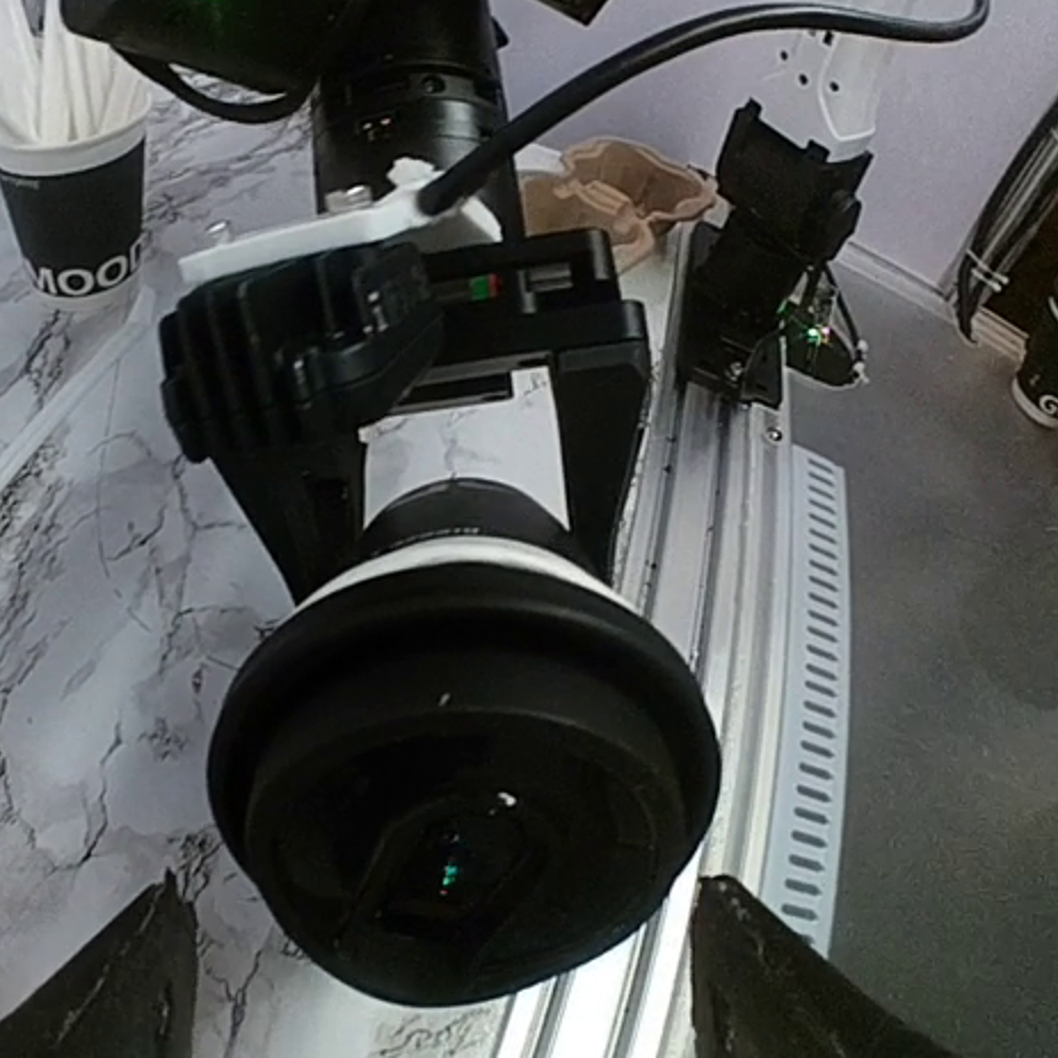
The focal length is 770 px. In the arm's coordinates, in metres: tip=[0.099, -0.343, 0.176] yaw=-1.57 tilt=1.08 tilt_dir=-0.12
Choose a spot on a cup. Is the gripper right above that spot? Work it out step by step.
Cup: at (71, 195)
Going straight down, the gripper lands at: (408, 946)
Error right in the picture: about -0.156 m
Error up in the picture: about 0.301 m
Picture right, in the arm's axes = (cos(yaw), sin(yaw)) = (cos(-1.57), sin(-1.57)) = (0.001, -1.000)
Picture up, in the arm's axes = (-sin(yaw), cos(yaw)) = (1.000, 0.001)
Move = error right * picture right + error up * picture up = -0.156 * (0.001, -1.000) + 0.301 * (1.000, 0.001) = (0.301, 0.156) m
Target = tip + move = (0.099, -0.343) + (0.301, 0.156) = (0.400, -0.187) m
Length of the move = sqrt(0.301^2 + 0.156^2) = 0.339 m
Lined up (within 0.02 m)? 0.339 >= 0.02, so no
